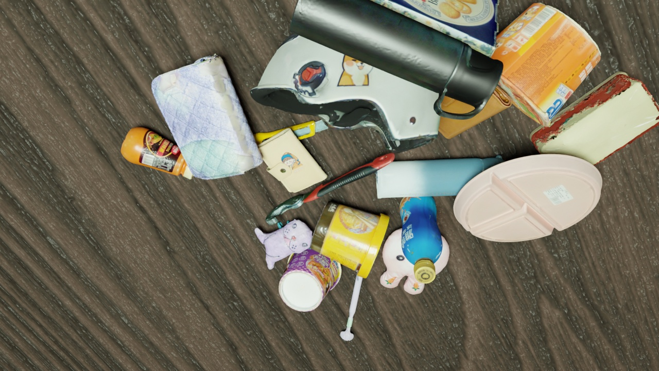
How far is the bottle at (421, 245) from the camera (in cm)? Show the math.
Opposite edges: (420, 196), (424, 283)
Real size across the line of sight: about 14.1 cm
Apparent size = sqrt((424 - 420)^2 + (283 - 196)^2) = 87 px
Focal length: about 470 px
Distance = focal length * real size / apparent size = 470 * 14.1 / 87 = 76.2 cm
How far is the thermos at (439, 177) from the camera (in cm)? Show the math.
Opposite edges: (382, 168), (502, 161)
Real size across the line of sight: about 20.3 cm
Apparent size = sqrt((502 - 382)^2 + (168 - 161)^2) = 120 px
Distance = focal length * real size / apparent size = 470 * 20.3 / 120 = 79.5 cm
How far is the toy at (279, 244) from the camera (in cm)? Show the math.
Opposite edges: (265, 249), (312, 232)
Real size across the line of sight: about 9.5 cm
Apparent size = sqrt((312 - 265)^2 + (249 - 232)^2) = 50 px
Distance = focal length * real size / apparent size = 470 * 9.5 / 50 = 89.3 cm
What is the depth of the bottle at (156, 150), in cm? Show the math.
Opposite edges: (121, 153), (192, 173)
Real size across the line of sight: about 13.2 cm
Apparent size = sqrt((192 - 121)^2 + (173 - 153)^2) = 74 px
Distance = focal length * real size / apparent size = 470 * 13.2 / 74 = 83.8 cm
